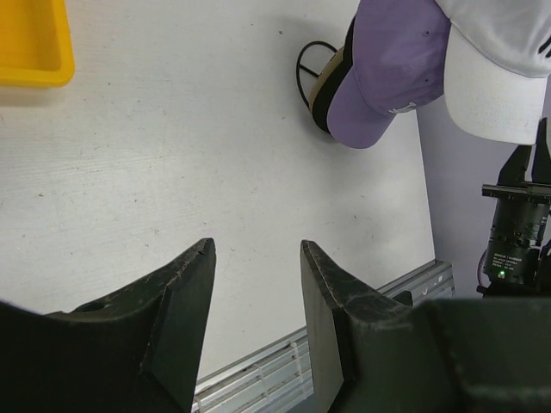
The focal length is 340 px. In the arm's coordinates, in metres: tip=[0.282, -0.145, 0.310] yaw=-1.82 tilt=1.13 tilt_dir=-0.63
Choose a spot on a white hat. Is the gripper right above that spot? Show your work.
White hat: at (498, 55)
Spot straight below the gripper: (104, 246)
Error right in the picture ≈ 0.311 m
Error up in the picture ≈ 0.205 m
Picture right, in the arm's axes = (cos(yaw), sin(yaw)) = (cos(-1.82), sin(-1.82)) = (-0.247, -0.969)
Picture up, in the arm's axes = (-sin(yaw), cos(yaw)) = (0.969, -0.247)
Move = error right × picture right + error up × picture up = 0.311 × (-0.247, -0.969) + 0.205 × (0.969, -0.247) = (0.122, -0.352) m
New position = tip + move = (0.282, -0.145) + (0.122, -0.352) = (0.404, -0.497) m
Length of the move = √(0.122² + (-0.352)²) = 0.373 m
Lined up (within 0.02 m)? 0.373 ≥ 0.02, so no
